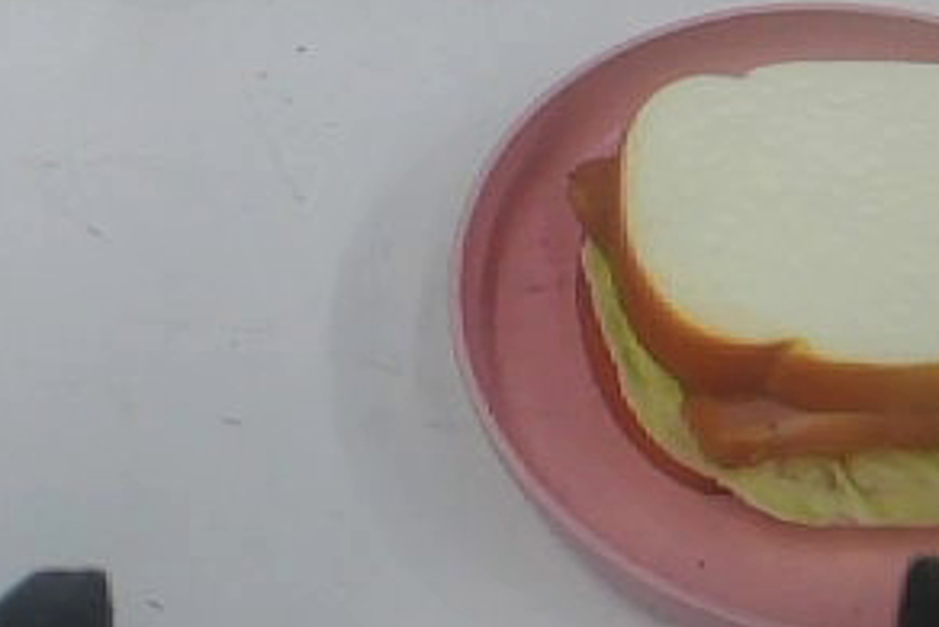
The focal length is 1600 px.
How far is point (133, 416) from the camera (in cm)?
42.7
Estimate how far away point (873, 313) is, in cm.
38.0
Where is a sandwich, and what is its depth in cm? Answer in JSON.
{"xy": [879, 294], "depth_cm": 38.4}
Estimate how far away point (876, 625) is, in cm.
38.1
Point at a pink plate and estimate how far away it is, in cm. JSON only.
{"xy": [808, 596], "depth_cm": 38.4}
